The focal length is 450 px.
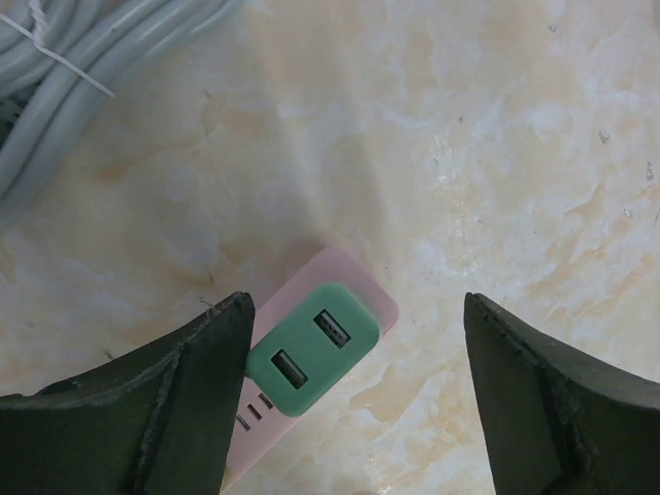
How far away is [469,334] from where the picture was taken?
141mm

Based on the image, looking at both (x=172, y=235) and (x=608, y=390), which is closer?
(x=608, y=390)

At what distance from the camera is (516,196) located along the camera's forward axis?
222 mm

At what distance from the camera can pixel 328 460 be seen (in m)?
0.235

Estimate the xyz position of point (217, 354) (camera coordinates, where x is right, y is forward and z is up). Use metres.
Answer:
(-0.028, 0.113, -0.027)

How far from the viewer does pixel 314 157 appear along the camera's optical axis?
0.200 m

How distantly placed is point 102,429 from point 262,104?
0.155 metres

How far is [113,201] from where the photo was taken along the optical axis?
0.622 ft

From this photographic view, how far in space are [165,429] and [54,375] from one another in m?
0.150

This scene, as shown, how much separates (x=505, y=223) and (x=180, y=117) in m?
0.162

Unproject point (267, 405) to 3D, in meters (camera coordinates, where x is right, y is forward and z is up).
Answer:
(-0.025, 0.182, -0.064)

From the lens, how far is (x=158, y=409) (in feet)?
0.262

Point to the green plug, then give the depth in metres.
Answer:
(320, 345), 0.136 metres

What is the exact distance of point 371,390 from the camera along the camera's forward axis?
23.1cm

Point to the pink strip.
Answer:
(374, 297)

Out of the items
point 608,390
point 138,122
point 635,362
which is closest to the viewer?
point 608,390

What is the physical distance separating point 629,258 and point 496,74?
13.3cm

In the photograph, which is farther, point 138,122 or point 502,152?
point 502,152

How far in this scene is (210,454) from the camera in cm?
10.8
